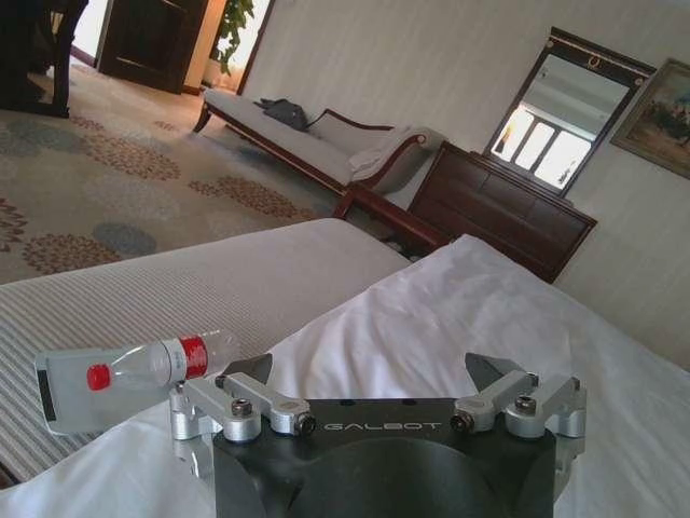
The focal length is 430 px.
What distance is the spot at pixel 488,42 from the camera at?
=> About 3.273 m.
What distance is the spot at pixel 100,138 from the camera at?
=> About 2.537 m.
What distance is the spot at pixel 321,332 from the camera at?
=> About 0.665 m.
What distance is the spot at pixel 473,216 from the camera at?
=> About 3.101 m.
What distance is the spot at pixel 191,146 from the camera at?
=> About 3.206 m.
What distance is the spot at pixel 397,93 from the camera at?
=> About 3.610 m.
